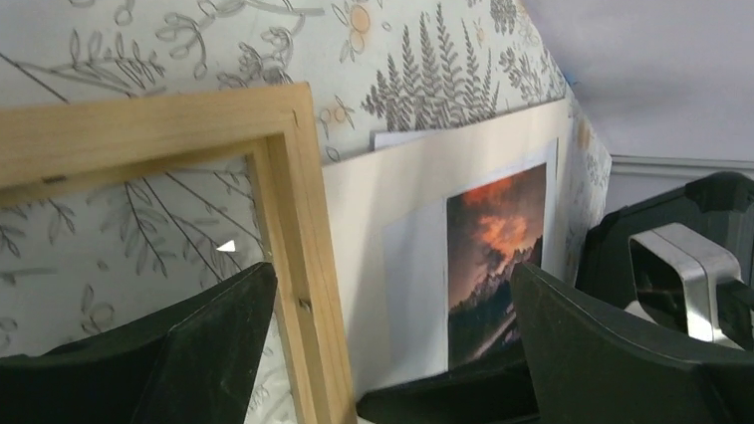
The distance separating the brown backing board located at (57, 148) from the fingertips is 10 cm.
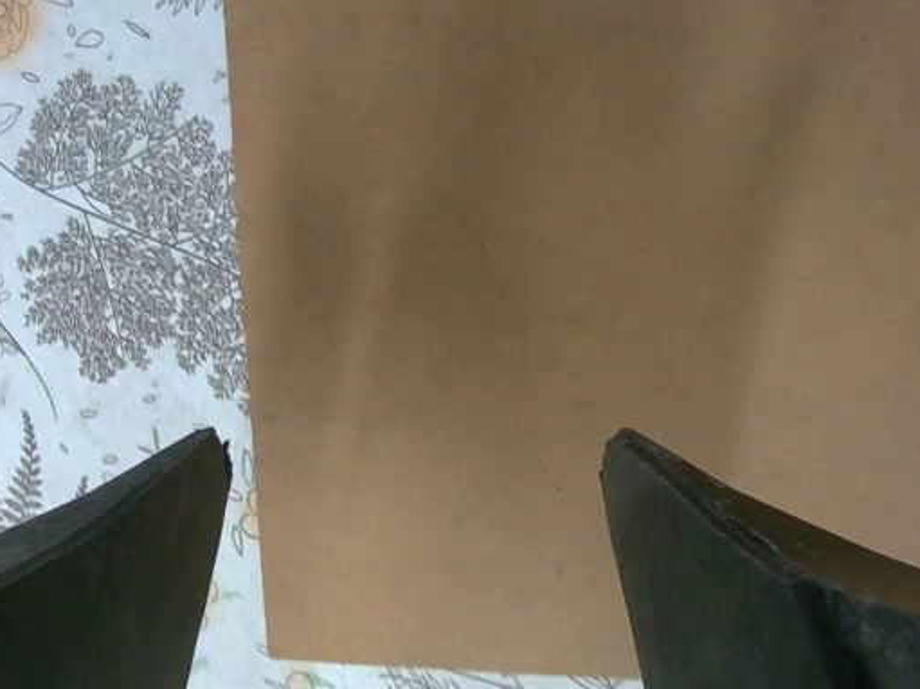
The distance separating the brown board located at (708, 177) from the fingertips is 11 cm.
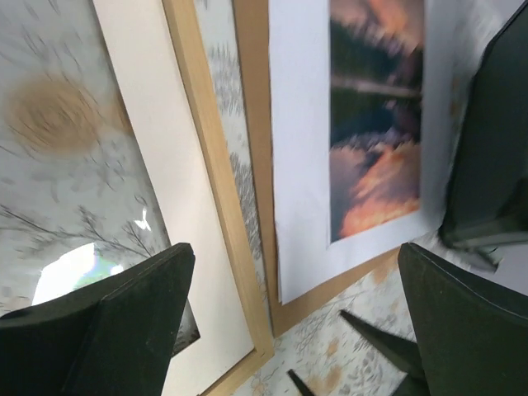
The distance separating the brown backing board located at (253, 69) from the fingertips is 16 cm.
